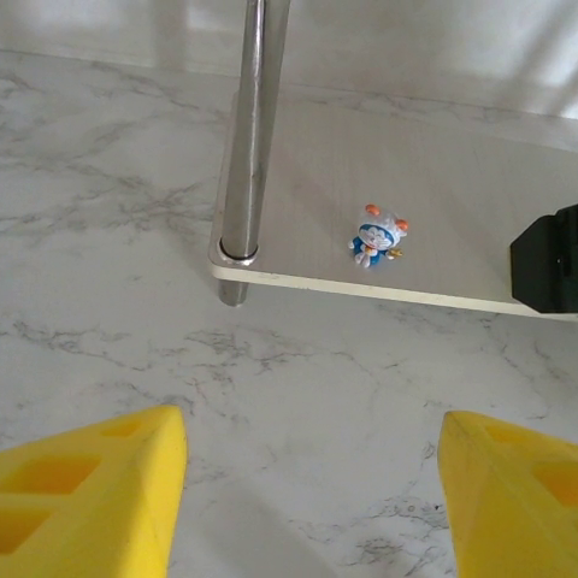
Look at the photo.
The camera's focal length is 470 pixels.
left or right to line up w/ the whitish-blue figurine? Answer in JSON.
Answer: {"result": "right"}
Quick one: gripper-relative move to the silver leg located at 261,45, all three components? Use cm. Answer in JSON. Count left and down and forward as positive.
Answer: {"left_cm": 2.5, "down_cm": -6.4, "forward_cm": 15.7}
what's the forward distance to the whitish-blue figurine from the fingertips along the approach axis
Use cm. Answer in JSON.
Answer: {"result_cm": 23.1}
